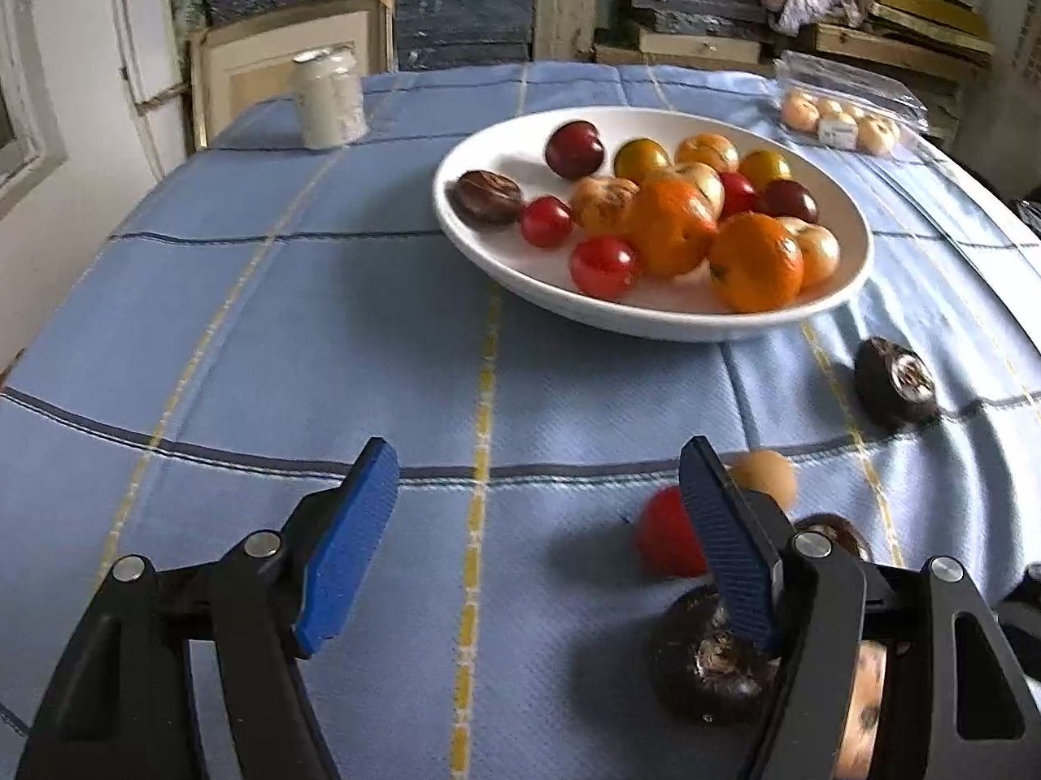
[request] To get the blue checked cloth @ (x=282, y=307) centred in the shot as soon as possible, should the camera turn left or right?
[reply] Left.
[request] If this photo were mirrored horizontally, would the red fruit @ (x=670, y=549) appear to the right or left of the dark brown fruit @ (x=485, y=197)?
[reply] Left.
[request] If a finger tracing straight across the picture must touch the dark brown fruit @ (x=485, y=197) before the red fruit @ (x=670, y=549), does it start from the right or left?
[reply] Left.
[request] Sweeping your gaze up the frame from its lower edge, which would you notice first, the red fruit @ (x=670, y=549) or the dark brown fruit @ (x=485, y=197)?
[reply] The red fruit.
